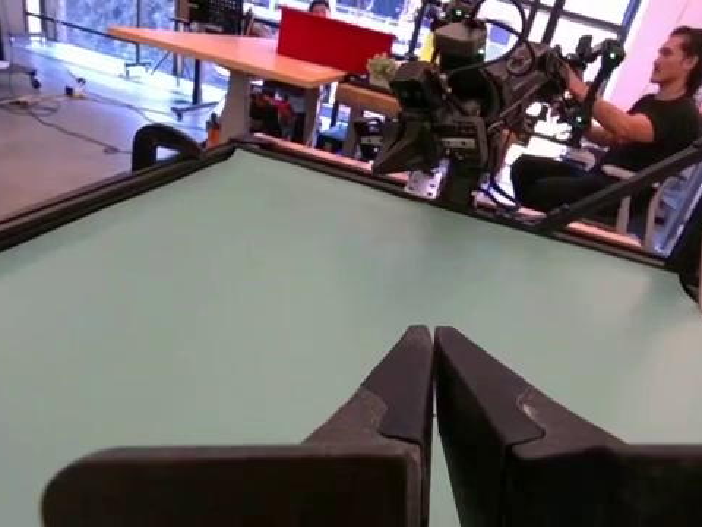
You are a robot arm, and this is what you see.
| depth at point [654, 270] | 71.9 cm |
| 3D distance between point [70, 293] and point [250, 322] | 13.4 cm |
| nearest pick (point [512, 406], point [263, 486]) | point [263, 486] |
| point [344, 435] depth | 6.0 cm |
